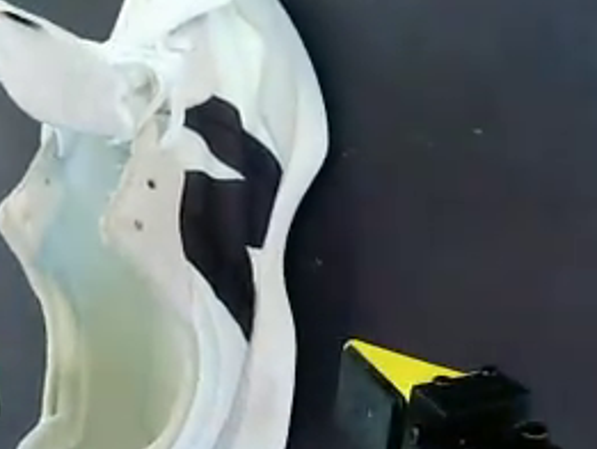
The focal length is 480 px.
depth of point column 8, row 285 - 32.3 centimetres
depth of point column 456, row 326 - 21.0 centimetres
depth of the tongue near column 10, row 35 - 10.4 centimetres
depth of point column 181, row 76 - 18.5 centimetres
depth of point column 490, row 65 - 21.4 centimetres
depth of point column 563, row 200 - 19.7 centimetres
